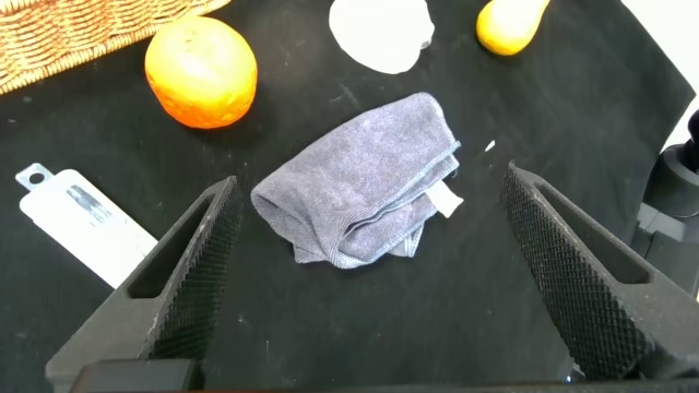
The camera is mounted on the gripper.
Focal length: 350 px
Measure the width of the towel from the image.
~11.9 cm
The towel is how far from the camera?
~27.8 cm
